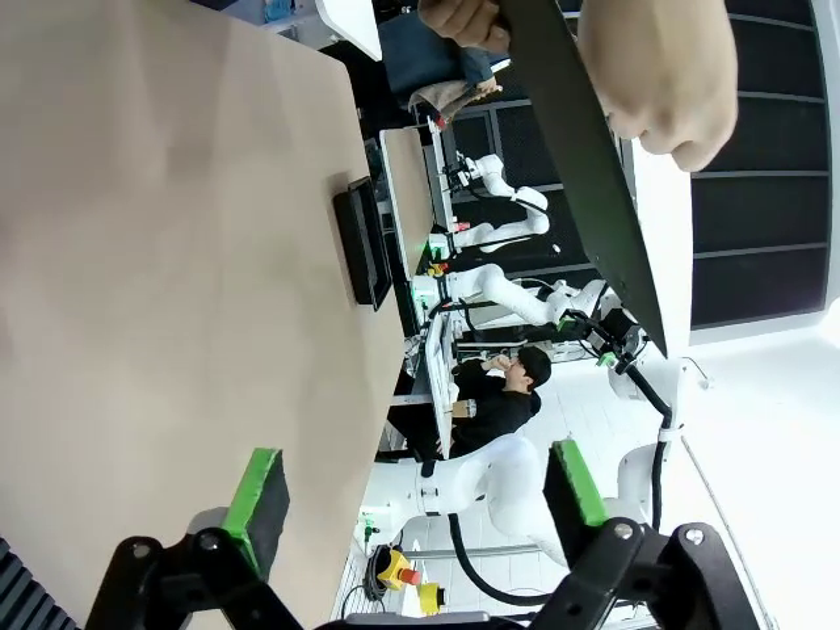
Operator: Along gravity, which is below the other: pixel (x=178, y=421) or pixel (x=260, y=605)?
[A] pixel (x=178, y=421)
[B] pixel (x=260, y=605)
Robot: A
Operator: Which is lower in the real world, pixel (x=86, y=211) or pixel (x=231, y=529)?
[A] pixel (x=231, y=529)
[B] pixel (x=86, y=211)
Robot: B
